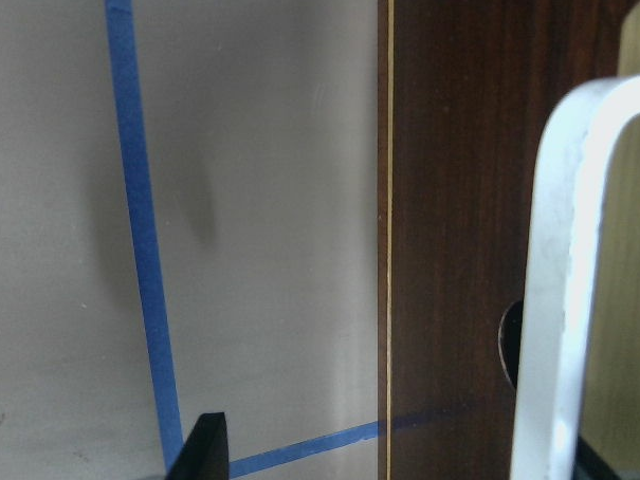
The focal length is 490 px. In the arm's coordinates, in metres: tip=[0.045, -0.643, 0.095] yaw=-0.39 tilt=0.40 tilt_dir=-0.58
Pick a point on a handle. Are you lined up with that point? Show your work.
Handle: pixel (564, 285)
Going straight down, the gripper lands at: (284, 324)
Error right in the image ≈ 0.020 m
Error up in the image ≈ 0.057 m
Image right, in the arm's axes = (cos(yaw), sin(yaw)) = (cos(-0.39), sin(-0.39)) = (0.925, -0.380)
Image up, in the arm's axes = (-sin(yaw), cos(yaw)) = (0.380, 0.925)
Move = error right × image right + error up × image up = 0.020 × (0.925, -0.380) + 0.057 × (0.380, 0.925) = (0.040, 0.045) m
Goal = tip + move = (0.045, -0.643) + (0.040, 0.045) = (0.085, -0.598) m
Length of the move = √(0.040² + 0.045²) = 0.060 m
Lined up (within 0.02 m)? 0.060 ≥ 0.02, so no
